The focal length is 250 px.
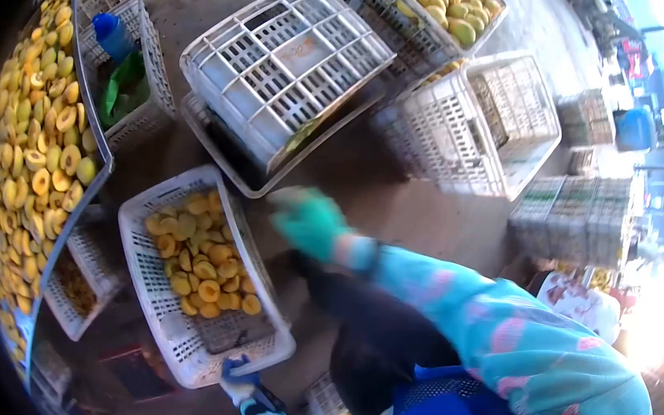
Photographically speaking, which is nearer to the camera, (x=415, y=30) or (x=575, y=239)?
(x=415, y=30)

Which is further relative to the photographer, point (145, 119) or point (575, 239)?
point (575, 239)

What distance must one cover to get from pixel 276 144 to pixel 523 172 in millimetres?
672

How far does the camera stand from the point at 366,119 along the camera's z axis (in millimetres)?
936

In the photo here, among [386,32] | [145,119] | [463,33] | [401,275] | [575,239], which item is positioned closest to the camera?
[401,275]

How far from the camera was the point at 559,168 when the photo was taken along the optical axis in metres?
1.589

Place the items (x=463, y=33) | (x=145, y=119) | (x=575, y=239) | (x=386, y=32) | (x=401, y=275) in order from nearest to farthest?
(x=401, y=275) → (x=463, y=33) → (x=386, y=32) → (x=145, y=119) → (x=575, y=239)

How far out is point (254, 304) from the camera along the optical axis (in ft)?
2.520

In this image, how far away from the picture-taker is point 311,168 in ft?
3.773

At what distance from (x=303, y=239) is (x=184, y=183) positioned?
0.482 meters

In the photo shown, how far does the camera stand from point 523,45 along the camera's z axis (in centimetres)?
137.2

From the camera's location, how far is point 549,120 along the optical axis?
2.111 feet

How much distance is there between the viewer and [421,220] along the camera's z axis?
1121mm

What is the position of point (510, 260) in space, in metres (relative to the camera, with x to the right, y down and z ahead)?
(1.205, 0.376, 1.382)

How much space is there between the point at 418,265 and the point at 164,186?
655 mm

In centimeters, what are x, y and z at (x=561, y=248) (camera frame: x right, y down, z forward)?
(126.1, 24.7, 95.7)

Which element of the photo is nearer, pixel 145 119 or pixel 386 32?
pixel 386 32

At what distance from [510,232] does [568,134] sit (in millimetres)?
1463

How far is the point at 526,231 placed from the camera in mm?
1242

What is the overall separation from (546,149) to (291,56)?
82.8 cm

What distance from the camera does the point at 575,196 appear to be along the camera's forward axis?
38.11 inches

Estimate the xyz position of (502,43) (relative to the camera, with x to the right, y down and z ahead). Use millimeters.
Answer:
(1230, -1236, 1257)

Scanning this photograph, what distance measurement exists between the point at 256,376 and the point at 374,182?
2.843ft
